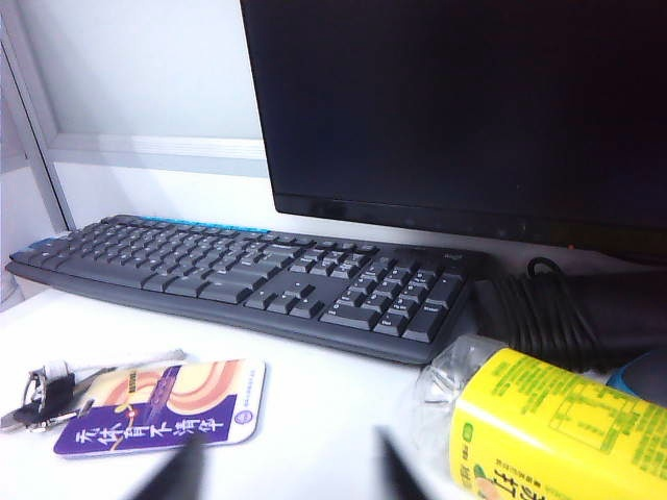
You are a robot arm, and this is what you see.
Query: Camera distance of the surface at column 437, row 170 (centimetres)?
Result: about 28.0 centimetres
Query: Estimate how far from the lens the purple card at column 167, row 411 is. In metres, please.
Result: about 0.289 metres
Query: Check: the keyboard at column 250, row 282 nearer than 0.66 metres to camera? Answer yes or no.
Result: yes
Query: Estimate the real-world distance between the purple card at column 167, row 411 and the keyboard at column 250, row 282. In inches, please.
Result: about 4.8 inches
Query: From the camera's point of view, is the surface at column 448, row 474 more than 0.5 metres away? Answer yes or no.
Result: no
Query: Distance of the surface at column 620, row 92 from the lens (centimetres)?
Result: about 21.8 centimetres
